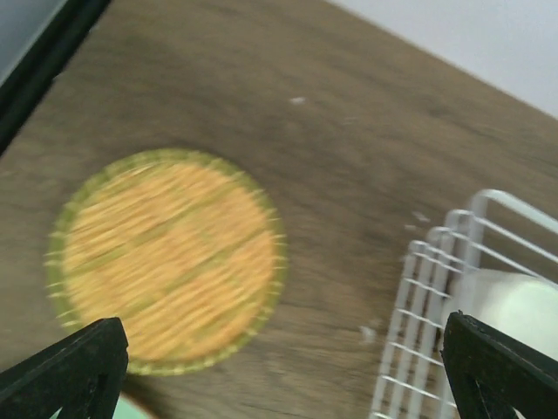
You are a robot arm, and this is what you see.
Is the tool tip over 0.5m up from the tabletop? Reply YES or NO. NO
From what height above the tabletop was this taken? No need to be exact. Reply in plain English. The camera is at 0.30m.
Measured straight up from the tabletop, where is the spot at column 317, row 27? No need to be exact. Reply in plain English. Its height is 0.00m.
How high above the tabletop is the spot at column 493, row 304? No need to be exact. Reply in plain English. It's 0.06m up.
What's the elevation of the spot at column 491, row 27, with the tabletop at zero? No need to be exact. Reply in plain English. It's 0.06m up.
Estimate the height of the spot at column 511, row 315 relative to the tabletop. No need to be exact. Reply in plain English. It's 0.07m up.
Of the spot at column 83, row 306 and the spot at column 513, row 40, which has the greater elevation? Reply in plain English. The spot at column 513, row 40 is higher.
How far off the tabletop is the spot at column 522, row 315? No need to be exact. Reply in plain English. It's 0.07m up.
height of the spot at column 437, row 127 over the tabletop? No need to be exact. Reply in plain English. Its height is 0.00m.
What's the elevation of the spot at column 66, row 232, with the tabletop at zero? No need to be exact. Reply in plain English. It's 0.02m up.
